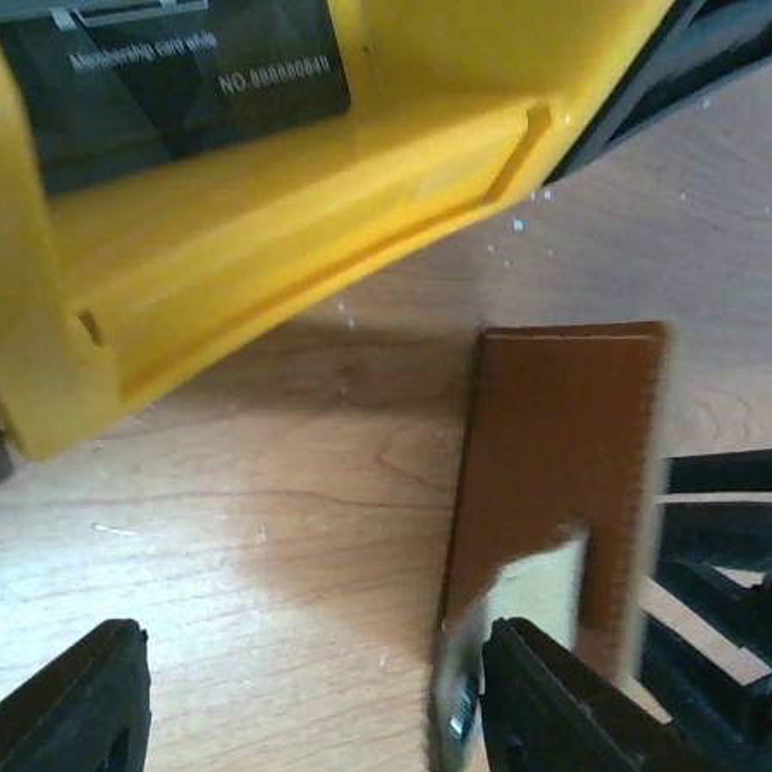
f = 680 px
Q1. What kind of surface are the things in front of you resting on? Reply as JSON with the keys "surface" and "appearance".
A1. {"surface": "tabletop or floor", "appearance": "wood grain"}

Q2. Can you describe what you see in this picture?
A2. A yellow plastic holder with a dark printed card in it and a flat brown rectangular object with a pale patch are on a wood-grain surface, with black gripper fingers at the bottom edge.

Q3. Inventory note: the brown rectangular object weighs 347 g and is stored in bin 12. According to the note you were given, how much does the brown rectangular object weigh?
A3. The brown rectangular object weighs 347 g.

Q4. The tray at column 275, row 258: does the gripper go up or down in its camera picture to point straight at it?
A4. Up.

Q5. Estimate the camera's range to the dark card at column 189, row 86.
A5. ~13 cm.

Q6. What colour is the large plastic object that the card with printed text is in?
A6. It is yellow.

